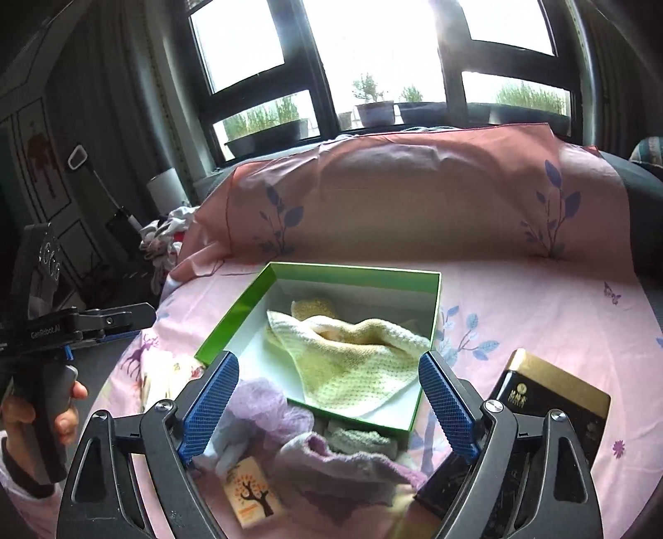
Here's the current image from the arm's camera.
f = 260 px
Tell me the distance between the camera and the green box at pixel column 231, row 315.
347 millimetres
Does the lilac cloth at pixel column 331, row 464 appear deeper in the image than the orange tree-print box at pixel column 249, row 493? Yes or no?
no
What's the camera's distance to the spot at pixel column 270, row 76?
862 millimetres
Tell me the distance between the lilac cloth at pixel column 331, row 464 and the orange tree-print box at pixel column 249, row 493.
121 millimetres
distance the spot at pixel column 508, row 119 and the green box at pixel column 231, row 315
1295 millimetres
